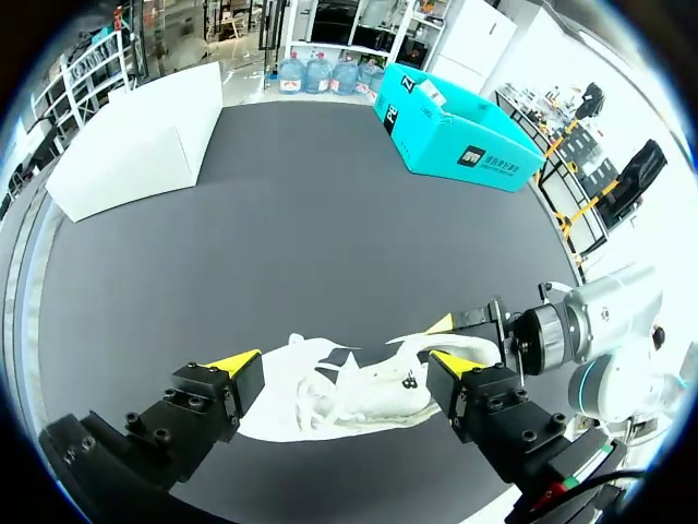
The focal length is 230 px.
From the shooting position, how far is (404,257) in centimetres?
34.4

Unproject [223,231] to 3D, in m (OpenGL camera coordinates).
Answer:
(-0.180, 0.052, -0.298)

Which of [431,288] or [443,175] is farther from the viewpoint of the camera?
[443,175]

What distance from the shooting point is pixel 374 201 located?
1.239ft

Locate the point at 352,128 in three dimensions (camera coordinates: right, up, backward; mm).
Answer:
(14, 323, -465)

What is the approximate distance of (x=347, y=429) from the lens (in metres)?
0.156

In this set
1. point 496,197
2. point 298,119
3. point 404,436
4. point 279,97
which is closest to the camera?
point 404,436

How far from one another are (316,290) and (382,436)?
210 millimetres

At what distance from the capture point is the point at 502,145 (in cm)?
36.0

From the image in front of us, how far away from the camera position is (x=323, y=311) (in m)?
0.285

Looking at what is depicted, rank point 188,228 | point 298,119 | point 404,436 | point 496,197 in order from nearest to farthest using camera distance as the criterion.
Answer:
point 404,436
point 188,228
point 298,119
point 496,197

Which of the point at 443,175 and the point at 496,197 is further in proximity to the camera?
the point at 496,197

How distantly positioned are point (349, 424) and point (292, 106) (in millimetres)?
635

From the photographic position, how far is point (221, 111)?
420mm

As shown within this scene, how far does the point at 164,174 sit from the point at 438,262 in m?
0.479

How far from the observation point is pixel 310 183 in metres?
0.366

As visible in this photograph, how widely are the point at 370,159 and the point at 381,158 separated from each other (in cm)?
2.7

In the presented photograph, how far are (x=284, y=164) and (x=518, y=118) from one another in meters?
3.703

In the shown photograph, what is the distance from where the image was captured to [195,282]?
0.855 ft

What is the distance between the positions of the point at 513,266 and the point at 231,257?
0.523m

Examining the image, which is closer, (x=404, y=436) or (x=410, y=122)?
(x=404, y=436)

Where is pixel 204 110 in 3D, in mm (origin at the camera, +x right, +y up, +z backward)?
(-270, 297, -297)

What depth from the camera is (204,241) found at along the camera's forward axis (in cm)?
28.6
